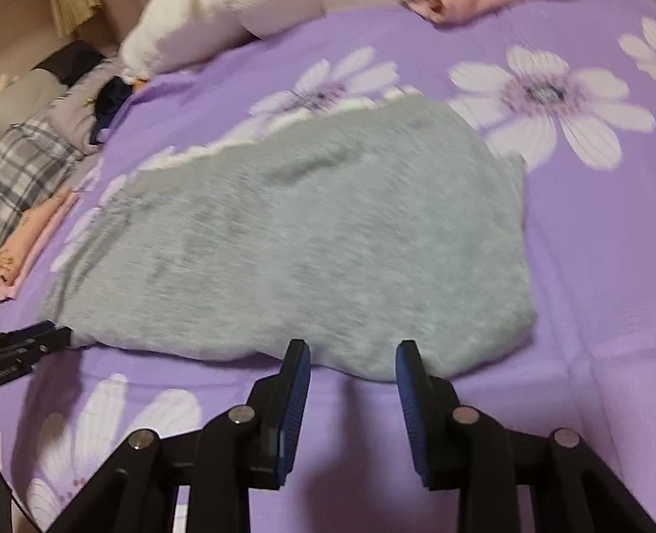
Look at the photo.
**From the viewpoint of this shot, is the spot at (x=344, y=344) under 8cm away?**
no

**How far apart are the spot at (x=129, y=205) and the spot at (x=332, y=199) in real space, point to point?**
approx. 27.1cm

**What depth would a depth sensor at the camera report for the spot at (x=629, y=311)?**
approx. 11.7cm

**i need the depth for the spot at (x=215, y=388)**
approx. 17.6cm

